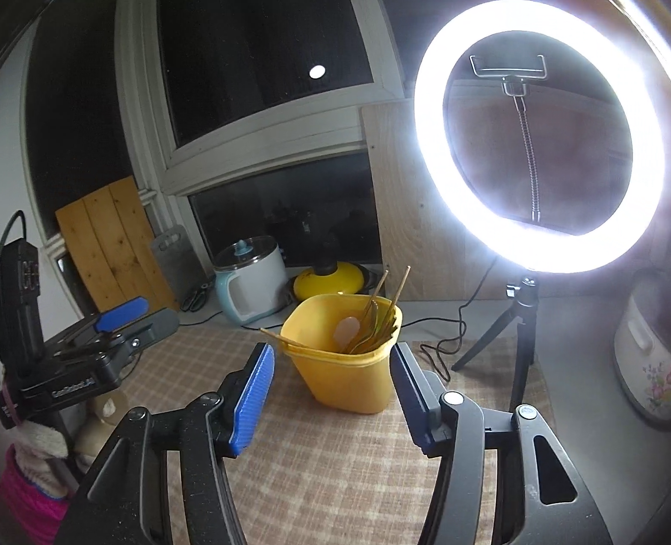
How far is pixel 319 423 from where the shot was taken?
0.342 m

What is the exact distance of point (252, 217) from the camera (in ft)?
2.382

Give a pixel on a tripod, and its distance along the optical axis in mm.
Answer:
(521, 338), 241 mm

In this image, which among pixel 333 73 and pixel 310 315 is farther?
pixel 333 73

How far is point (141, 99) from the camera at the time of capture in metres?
0.513

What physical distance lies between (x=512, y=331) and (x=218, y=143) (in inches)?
30.77

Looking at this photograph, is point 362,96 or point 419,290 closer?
point 362,96

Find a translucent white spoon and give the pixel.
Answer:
(348, 329)

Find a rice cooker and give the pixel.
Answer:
(649, 368)

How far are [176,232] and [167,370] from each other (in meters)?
0.444

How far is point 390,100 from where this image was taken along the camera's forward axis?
1.403ft

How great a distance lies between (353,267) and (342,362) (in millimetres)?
301

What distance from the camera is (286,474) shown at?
271 mm

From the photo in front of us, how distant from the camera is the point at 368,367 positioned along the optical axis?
0.901ft

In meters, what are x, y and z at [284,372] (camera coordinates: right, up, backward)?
(-0.093, -0.180, -0.447)

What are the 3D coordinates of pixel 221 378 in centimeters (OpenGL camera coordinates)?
(-22.2, -20.6, -44.9)

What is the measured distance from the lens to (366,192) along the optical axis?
602mm

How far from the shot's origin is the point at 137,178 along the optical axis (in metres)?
0.620

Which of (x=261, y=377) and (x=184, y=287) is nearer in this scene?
(x=261, y=377)

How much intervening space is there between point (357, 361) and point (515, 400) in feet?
0.698
